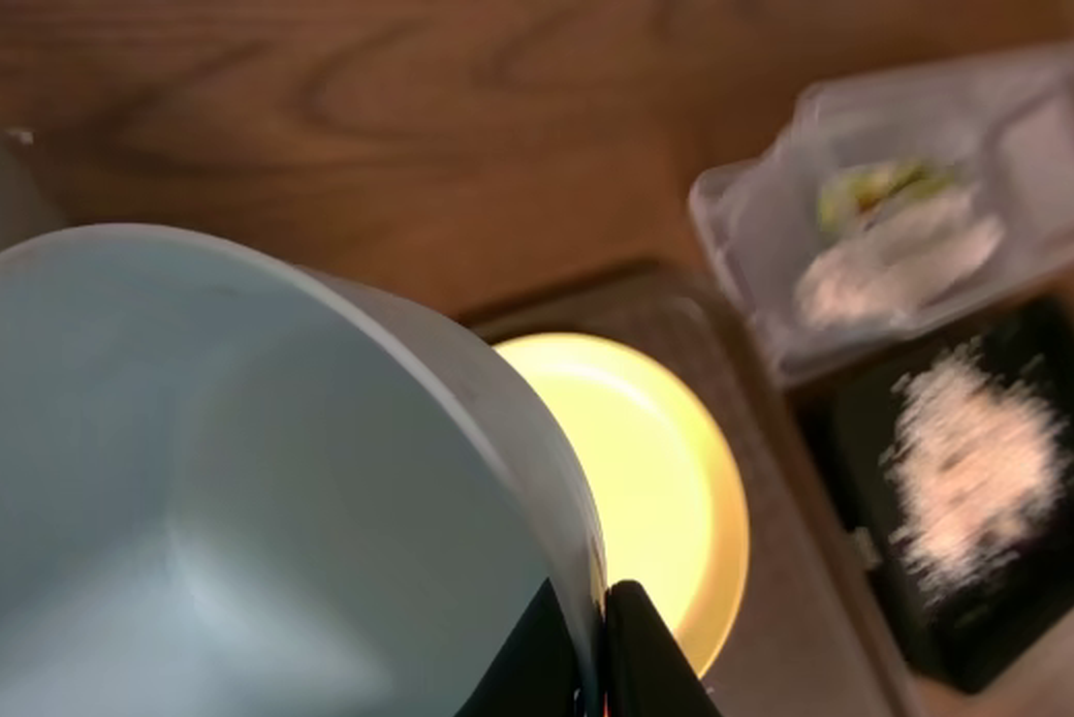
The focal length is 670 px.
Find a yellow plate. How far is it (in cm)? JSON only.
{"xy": [643, 432], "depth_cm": 35.9}
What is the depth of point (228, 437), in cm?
13.2
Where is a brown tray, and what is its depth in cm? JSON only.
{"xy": [808, 682], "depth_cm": 36.5}
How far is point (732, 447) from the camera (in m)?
0.38
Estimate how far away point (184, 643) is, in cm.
13.4
